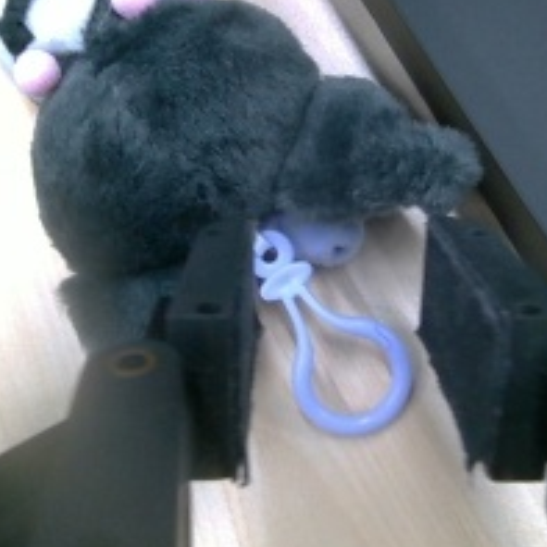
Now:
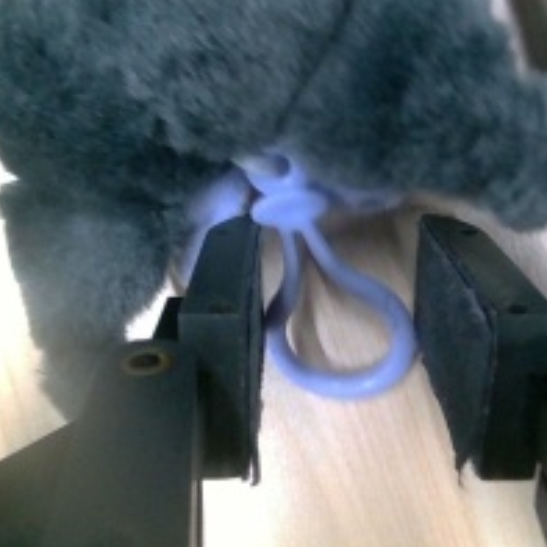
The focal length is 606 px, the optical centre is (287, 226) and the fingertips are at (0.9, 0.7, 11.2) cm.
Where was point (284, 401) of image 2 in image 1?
[301, 440]
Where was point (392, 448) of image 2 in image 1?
[400, 472]
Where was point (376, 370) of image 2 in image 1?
[380, 406]
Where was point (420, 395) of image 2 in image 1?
[421, 424]
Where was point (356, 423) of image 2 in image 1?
[367, 455]
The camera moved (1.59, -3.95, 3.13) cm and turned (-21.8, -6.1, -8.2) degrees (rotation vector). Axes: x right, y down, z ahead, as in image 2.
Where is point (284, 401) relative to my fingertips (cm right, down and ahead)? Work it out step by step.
Same point in image 1: (301, 440)
Lens distortion: small
With the camera's turn undone = (301, 440) rotated by (21.8, 6.1, 8.2) degrees = (351, 207)
Parallax in y = 207 - 401 = -194 px
Pixels from centre = 207 - 226 = -19 px
Depth = (focal length * move down - pixels from centre * move ahead) / parallax = (606 * (-3.95) - (-19) * 3.13) / (-194) = (-2393.7 - (-59.47)) / (-194) = -2334.23 / (-194) = 12.0 cm
Right of the camera = (x - centre x) * depth / focal length = (284 - 287) * 12.0 / 606 = -0.1 cm
Down from the camera = (y - centre y) * depth / focal length = (401 - 226) * 12.0 / 606 = 3.5 cm
From the fingertips = (right, down, depth) - fingertips = (-0.1, 3.5, 12.0) - (0.9, 0.7, 11.2) = (-1.0, 2.8, 0.8) cm
If I closed now, would that point be between the fingertips? no
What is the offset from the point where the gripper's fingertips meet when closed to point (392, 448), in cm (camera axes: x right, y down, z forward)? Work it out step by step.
Same point in image 1: (400, 472)
Lens distortion: small
With the camera's turn undone = (400, 472) rotated by (21.8, 6.1, 8.2) degrees = (438, 249)
Parallax in y = 249 - 448 = -199 px
Pixels from centre = 249 - 226 = 23 px
Depth = (focal length * move down - pixels from centre * move ahead) / parallax = (606 * (-3.95) - 23 * 3.13) / (-199) = (-2393.7 - 71.99) / (-199) = -2465.69 / (-199) = 12.4 cm
Right of the camera = (x - centre x) * depth / focal length = (392 - 287) * 12.4 / 606 = 2.1 cm
Down from the camera = (y - centre y) * depth / focal length = (448 - 226) * 12.4 / 606 = 4.5 cm
From the fingertips = (right, down, depth) - fingertips = (2.1, 4.5, 12.4) - (0.9, 0.7, 11.2) = (1.2, 3.8, 1.2) cm
If I closed now, would that point be between the fingertips? no
